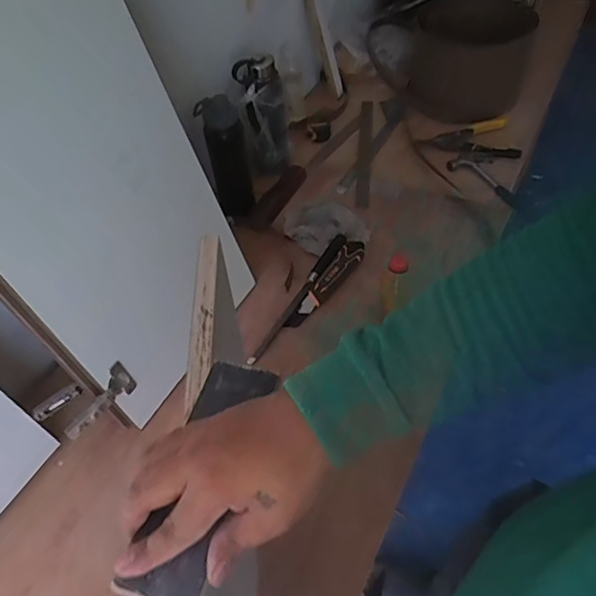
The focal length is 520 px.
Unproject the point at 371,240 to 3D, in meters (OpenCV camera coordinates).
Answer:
(0.149, -0.117, 1.065)

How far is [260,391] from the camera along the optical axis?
1.353 ft

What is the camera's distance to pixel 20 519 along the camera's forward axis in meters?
0.770

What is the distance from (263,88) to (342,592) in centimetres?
95.0

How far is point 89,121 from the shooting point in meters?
0.754

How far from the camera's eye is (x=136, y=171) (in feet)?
2.645

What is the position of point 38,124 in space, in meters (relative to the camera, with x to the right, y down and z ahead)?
(-0.369, -0.247, 0.743)

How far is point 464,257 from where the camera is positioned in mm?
1042

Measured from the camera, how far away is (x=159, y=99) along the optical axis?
75.8 cm

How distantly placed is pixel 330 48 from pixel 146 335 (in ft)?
3.324

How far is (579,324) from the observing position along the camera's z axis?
0.354 meters

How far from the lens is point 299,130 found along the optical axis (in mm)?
1354

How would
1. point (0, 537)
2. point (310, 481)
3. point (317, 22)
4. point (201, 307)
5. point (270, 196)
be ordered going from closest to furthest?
point (310, 481) → point (201, 307) → point (0, 537) → point (270, 196) → point (317, 22)

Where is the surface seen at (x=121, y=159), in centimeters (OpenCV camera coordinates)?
(-26.7, -20.9, 79.2)

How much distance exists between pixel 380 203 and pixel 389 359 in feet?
2.731

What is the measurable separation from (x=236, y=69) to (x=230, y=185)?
0.780 feet

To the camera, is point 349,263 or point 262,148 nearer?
point 349,263

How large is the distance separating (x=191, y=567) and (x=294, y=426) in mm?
112

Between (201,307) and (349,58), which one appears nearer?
(201,307)

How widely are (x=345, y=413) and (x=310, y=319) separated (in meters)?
0.638

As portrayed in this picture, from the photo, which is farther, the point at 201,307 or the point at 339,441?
the point at 201,307

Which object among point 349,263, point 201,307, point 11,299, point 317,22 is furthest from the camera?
point 317,22

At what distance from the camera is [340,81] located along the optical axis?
58.53 inches
